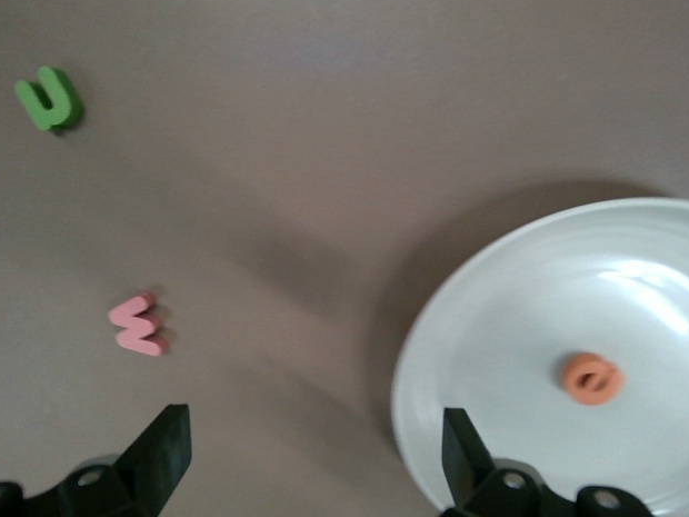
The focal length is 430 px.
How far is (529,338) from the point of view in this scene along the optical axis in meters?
0.21

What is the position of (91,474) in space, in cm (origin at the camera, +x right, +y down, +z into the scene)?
(-6.3, 5.4, 10.6)

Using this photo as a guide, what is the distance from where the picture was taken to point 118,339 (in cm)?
24.0

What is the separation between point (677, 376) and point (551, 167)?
12.6 cm

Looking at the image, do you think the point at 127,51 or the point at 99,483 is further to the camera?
the point at 127,51

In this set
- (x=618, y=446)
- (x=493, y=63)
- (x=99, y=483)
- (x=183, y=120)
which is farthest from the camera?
(x=618, y=446)

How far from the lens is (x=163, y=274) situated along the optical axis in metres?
0.23

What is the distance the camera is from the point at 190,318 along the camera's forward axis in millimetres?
238

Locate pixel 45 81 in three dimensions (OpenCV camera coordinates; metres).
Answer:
(-0.140, -0.083, 0.201)

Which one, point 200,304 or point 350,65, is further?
point 200,304

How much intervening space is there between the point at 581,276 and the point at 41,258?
28.4cm

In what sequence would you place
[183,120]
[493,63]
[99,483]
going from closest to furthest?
[99,483], [493,63], [183,120]

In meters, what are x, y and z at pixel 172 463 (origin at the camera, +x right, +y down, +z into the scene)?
(-0.054, 0.064, 0.135)

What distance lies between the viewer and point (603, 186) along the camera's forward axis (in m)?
0.19

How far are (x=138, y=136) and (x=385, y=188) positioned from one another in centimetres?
12.4

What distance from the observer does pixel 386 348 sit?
9.05 inches

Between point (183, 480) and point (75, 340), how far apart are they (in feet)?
0.37

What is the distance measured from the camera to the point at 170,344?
0.804 feet

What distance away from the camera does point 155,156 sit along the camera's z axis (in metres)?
0.21

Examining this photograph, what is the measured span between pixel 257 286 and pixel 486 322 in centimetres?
11.9

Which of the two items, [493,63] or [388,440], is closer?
[493,63]

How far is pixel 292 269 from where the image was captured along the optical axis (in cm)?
22.3

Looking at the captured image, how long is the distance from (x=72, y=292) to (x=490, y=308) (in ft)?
0.75
